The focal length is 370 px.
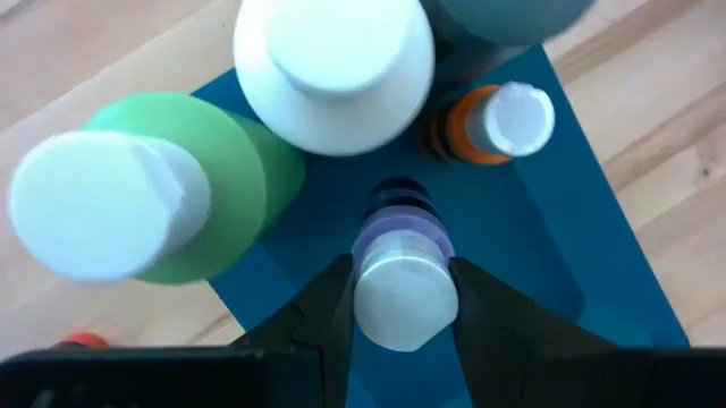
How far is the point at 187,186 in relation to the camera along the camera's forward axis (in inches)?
2.85

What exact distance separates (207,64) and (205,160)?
0.525 feet

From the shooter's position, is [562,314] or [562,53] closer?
[562,53]

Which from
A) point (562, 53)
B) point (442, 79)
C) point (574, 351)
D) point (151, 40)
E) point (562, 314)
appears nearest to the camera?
point (574, 351)

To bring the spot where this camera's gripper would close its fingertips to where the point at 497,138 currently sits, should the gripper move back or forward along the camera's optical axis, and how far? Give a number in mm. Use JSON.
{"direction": "forward", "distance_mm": 25}

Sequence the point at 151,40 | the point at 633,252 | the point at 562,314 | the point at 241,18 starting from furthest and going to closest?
the point at 562,314
the point at 151,40
the point at 633,252
the point at 241,18

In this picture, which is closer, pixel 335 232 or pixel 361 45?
pixel 361 45

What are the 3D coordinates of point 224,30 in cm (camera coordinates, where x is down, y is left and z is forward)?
(-10.4, 8.3, 21.3)

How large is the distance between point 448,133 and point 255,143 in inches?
3.85

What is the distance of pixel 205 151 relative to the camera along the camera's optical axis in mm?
85

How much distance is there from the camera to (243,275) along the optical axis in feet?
0.66

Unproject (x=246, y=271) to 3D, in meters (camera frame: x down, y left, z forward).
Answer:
(0.037, 0.069, 0.210)

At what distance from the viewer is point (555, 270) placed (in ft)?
0.83

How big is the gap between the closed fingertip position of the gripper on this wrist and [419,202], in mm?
35

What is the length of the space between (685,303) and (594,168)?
17.5cm

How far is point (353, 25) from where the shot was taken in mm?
65

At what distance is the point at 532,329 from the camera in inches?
2.52

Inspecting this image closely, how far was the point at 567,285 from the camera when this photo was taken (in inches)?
10.05

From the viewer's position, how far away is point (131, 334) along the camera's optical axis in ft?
0.77

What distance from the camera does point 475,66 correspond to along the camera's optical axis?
12.4 centimetres

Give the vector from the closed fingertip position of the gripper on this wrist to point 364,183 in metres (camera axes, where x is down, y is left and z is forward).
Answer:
(-0.034, 0.011, 0.124)

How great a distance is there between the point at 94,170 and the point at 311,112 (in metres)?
0.04

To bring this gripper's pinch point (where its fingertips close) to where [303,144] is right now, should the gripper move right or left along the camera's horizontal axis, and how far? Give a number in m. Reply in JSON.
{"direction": "left", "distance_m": 0.026}

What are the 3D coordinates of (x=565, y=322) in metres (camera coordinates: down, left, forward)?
(0.021, -0.036, 0.067)

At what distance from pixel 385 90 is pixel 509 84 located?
0.07m

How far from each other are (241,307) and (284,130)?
121 millimetres

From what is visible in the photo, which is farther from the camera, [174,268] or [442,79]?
[442,79]
